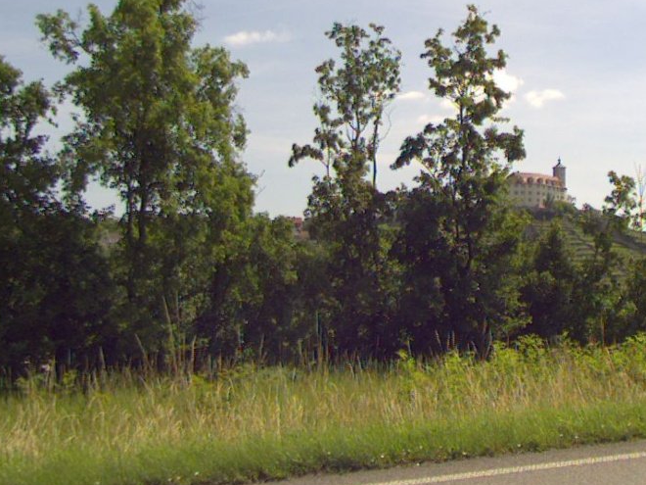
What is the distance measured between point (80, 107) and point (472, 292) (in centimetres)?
1078

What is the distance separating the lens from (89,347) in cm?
2052

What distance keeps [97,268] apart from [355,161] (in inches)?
441

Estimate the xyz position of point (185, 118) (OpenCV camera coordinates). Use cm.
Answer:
(-281, -245, 2001)

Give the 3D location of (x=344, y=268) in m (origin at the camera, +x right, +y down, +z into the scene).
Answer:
(0.56, 0.67, 25.59)

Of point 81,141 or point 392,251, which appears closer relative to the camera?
point 81,141

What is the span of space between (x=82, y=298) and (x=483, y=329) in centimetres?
1066

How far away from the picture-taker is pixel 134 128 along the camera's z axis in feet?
67.7

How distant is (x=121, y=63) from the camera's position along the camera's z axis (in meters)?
19.5

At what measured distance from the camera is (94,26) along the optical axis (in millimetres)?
21793

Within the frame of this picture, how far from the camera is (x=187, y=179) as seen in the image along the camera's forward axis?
2145 centimetres

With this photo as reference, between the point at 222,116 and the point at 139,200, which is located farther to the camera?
the point at 222,116

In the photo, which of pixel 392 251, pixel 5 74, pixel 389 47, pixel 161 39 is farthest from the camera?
pixel 389 47

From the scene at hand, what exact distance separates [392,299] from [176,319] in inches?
319

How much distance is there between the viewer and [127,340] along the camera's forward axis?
19.6 meters

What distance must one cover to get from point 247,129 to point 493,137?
6.31m

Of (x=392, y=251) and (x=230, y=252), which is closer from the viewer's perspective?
(x=230, y=252)

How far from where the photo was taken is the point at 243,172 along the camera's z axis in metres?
21.6

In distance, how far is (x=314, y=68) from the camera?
27791 mm

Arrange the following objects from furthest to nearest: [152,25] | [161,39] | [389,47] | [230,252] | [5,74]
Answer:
1. [389,47]
2. [230,252]
3. [5,74]
4. [161,39]
5. [152,25]

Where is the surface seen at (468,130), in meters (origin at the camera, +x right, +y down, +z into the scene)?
(3.63, -2.67, 23.85)

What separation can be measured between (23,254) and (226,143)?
16.5 feet

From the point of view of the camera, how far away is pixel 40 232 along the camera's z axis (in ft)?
67.8
